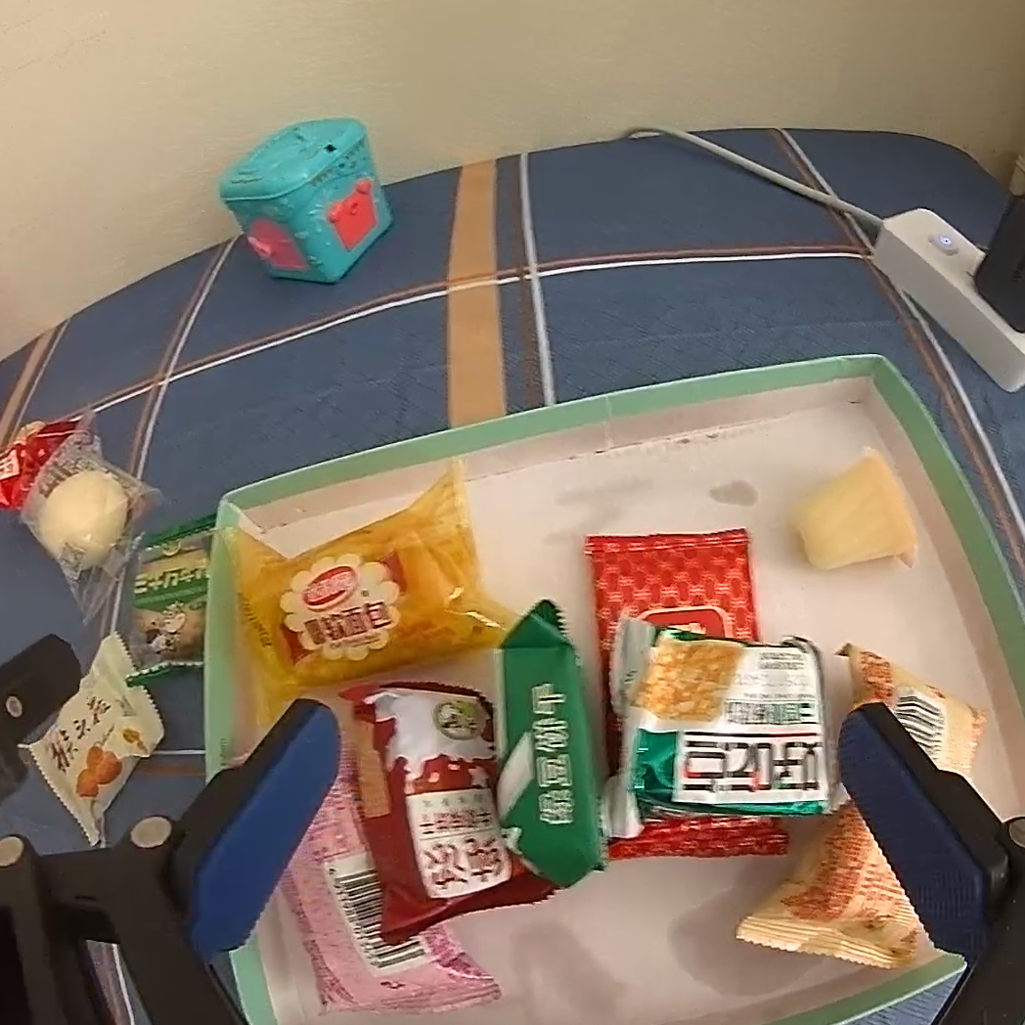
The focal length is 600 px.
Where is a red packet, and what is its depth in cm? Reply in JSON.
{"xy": [445, 860], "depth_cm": 14.8}
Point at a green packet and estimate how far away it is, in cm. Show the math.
Location: (549, 780)
Endpoints: (498, 747), (592, 741)
Apparent size = √((592 − 498)² + (747 − 741)²) = 94 px
Physical size ≈ 2.6 cm
Distance from the camera = focal length × physical size / apparent size = 600 × 2.6 / 94 = 16.6 cm
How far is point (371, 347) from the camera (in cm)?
29.0
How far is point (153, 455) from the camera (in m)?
0.28
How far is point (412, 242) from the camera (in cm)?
33.5
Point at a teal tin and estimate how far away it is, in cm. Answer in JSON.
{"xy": [309, 202], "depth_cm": 27.6}
